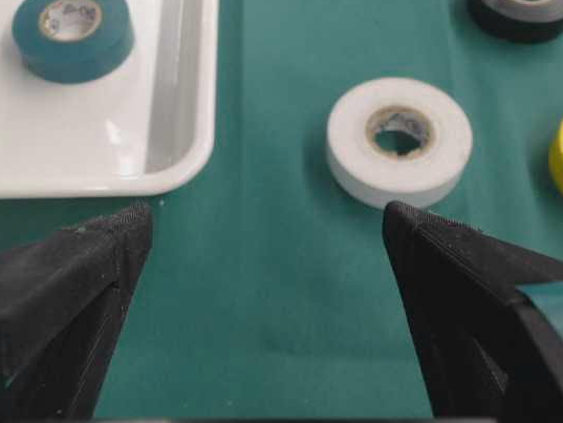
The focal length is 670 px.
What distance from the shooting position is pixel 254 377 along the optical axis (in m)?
0.310

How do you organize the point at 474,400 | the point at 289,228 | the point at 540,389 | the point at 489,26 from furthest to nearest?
1. the point at 489,26
2. the point at 289,228
3. the point at 474,400
4. the point at 540,389

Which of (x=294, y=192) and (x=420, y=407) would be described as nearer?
(x=420, y=407)

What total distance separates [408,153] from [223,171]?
9.9 centimetres

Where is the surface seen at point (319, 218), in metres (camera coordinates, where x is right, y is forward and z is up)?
(0.020, 0.351, -0.004)

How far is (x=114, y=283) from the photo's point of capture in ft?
0.465

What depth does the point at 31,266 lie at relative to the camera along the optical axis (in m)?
0.113

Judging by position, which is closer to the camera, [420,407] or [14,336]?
[14,336]

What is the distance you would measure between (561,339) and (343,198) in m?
0.268

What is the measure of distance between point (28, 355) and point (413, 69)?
342mm

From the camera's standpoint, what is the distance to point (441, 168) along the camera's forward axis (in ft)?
1.133

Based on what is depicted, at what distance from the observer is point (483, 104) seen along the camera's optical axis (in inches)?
15.35

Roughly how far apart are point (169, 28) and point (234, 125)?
0.286ft

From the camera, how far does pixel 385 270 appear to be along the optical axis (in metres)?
0.337

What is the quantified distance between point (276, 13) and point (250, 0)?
2.1 cm

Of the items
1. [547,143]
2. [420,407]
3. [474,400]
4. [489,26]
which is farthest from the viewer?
[489,26]

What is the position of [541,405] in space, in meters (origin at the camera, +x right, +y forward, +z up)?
(0.035, 0.091, -0.026)

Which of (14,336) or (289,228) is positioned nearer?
(14,336)

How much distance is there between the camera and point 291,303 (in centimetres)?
32.8

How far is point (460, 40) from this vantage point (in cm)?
41.5

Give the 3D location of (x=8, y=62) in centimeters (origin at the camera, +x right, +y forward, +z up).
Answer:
(-16.8, 40.2, 9.2)

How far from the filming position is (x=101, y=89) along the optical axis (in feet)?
1.286

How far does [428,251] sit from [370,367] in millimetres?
193
